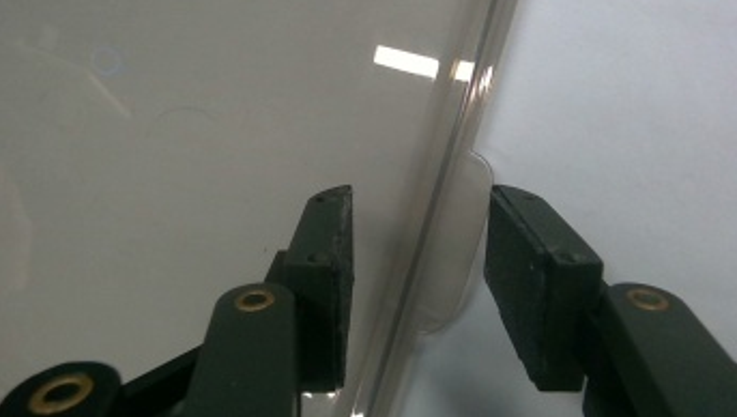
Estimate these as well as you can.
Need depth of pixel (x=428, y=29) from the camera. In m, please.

Approx. 0.116 m.

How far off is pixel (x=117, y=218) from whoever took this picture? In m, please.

Approx. 0.154 m.

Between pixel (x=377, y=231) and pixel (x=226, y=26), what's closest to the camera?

Pixel (x=377, y=231).

